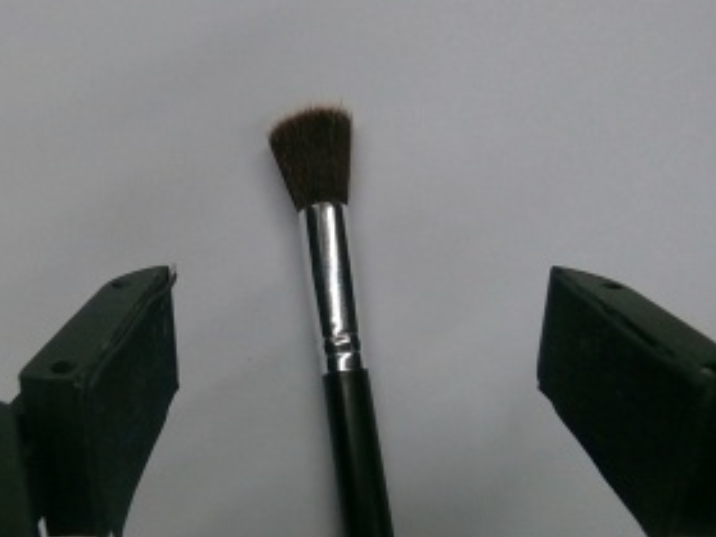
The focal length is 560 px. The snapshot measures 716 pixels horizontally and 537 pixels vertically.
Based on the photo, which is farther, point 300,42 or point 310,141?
point 300,42

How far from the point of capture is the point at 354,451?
0.449 feet

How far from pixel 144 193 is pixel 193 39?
0.058m

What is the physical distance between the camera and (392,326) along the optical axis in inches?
6.09

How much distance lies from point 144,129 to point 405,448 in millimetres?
124

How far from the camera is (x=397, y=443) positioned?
14.5 centimetres

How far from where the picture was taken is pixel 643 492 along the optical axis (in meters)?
0.081

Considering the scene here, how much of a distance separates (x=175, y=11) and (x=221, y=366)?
12.4 cm

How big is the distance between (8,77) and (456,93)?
0.148 meters

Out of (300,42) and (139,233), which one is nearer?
(139,233)

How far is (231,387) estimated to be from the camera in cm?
14.7

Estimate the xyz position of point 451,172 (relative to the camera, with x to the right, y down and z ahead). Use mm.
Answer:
(27, -29, 171)

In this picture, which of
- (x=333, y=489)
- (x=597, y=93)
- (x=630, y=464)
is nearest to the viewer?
(x=630, y=464)

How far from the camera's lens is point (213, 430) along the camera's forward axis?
14.3 centimetres

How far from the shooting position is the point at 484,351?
15.4cm

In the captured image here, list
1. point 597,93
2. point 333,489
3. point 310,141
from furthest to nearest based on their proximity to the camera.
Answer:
point 597,93 → point 310,141 → point 333,489

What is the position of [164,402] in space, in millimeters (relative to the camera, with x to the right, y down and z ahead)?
(-33, 23, 90)

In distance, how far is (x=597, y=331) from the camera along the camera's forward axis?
0.288 ft

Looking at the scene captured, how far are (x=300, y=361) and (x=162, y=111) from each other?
0.092 m

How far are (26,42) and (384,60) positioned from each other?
0.122 meters

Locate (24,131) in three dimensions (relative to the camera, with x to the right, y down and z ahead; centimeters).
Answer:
(-10.7, -4.4, 16.8)

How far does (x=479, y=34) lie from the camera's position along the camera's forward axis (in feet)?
0.617

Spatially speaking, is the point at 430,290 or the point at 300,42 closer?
the point at 430,290
